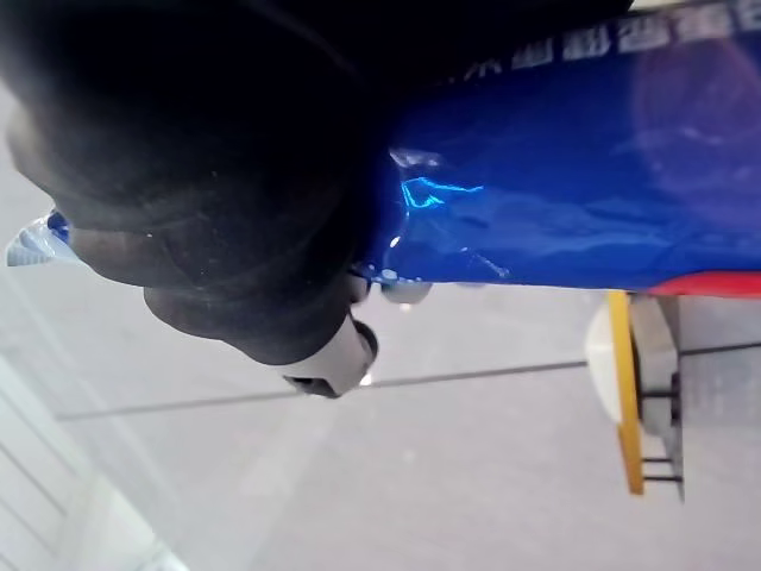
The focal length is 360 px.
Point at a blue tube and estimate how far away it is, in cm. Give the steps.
Location: (570, 190)
Opposite edges: (561, 36), (561, 286)
Size in pixels = 286 - 36 = 250 px
True size ≈ 4.4 cm
Depth = focal length × true size / size in pixels = 360 × 4.4 / 250 = 6.3 cm
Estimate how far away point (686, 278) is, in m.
0.064
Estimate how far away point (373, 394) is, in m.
0.663
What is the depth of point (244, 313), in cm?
7.7
